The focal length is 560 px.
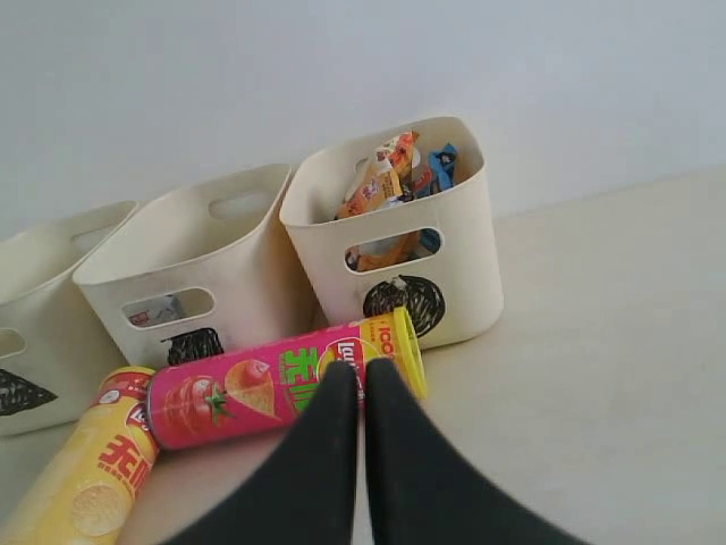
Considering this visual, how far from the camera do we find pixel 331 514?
0.064m

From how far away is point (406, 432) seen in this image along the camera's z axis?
86 millimetres

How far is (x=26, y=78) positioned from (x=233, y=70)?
0.232 m

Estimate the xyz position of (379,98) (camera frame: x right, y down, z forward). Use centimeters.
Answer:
(2.0, -16.6, 61.5)

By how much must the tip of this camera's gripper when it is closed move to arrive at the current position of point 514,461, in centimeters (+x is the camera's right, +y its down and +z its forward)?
(9.9, 10.4, 24.1)

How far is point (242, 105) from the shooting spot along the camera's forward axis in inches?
24.63

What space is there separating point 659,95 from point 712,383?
35.0cm

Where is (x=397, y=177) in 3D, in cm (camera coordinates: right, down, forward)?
(3.5, -6.8, 52.6)

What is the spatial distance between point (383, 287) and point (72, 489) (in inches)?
10.08

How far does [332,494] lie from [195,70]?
0.612m

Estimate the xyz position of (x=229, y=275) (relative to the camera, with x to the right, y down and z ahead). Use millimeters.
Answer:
(-105, 20, 450)

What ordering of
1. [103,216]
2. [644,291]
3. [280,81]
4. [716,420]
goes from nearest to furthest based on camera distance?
[716,420]
[644,291]
[280,81]
[103,216]

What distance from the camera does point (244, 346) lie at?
0.483m

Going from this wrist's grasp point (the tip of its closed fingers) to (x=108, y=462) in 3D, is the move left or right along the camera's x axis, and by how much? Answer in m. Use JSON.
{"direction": "left", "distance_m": 0.173}

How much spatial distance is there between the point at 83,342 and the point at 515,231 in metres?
0.457

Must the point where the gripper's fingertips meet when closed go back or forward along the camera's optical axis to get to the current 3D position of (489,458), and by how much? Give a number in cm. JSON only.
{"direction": "forward", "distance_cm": 24.9}

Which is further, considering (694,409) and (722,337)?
(722,337)

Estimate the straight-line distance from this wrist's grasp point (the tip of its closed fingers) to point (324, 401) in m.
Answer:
0.026

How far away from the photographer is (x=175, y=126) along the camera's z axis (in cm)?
64.1

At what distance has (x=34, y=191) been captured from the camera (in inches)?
27.10

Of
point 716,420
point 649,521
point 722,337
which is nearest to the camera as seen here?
point 649,521

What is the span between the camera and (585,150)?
631 millimetres

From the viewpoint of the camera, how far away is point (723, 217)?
53.9 cm

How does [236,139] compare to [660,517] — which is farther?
[236,139]

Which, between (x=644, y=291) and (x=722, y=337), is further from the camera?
(x=644, y=291)

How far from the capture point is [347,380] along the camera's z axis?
0.104 m

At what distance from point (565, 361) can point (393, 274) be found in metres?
0.147
